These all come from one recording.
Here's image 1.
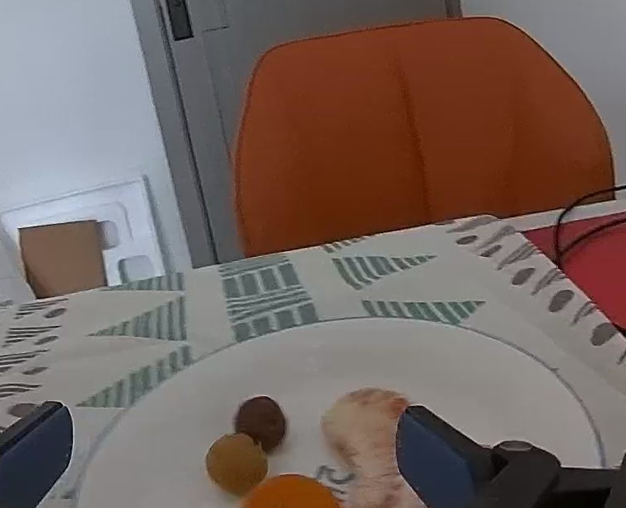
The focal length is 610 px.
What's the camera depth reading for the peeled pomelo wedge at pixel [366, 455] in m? 0.251
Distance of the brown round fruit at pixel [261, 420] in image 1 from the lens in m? 0.279
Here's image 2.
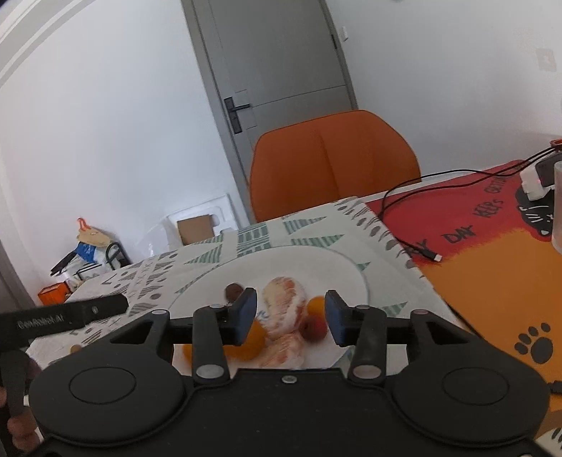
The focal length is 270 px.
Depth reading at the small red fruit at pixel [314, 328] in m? 0.209
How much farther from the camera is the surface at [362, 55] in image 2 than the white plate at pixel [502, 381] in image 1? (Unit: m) 0.910
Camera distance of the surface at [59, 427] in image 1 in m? 0.115
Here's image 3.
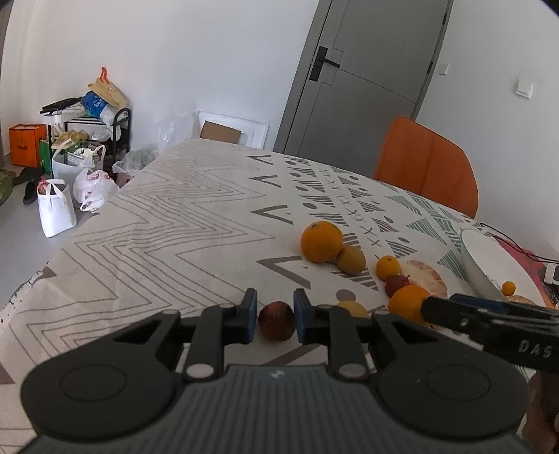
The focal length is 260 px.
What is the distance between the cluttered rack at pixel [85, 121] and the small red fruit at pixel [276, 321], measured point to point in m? 1.804
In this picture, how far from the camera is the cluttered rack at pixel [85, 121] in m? 1.210
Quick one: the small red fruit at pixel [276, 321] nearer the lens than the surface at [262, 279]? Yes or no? yes
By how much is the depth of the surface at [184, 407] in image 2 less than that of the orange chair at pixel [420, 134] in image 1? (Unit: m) 0.722
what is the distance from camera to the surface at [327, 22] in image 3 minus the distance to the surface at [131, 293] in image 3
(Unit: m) 1.004
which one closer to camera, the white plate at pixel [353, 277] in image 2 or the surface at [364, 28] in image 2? white plate at pixel [353, 277] in image 2
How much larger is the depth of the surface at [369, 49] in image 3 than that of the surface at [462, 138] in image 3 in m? 0.169
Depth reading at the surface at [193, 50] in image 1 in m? 1.555
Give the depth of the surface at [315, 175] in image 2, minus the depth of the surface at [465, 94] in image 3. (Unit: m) -0.289
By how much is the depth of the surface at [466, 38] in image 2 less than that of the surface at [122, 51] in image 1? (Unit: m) 1.054
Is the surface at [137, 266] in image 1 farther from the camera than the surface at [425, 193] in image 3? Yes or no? yes
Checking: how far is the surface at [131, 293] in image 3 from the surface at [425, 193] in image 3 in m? 0.903
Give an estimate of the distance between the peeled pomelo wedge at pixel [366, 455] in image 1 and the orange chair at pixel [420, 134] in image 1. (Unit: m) 0.578
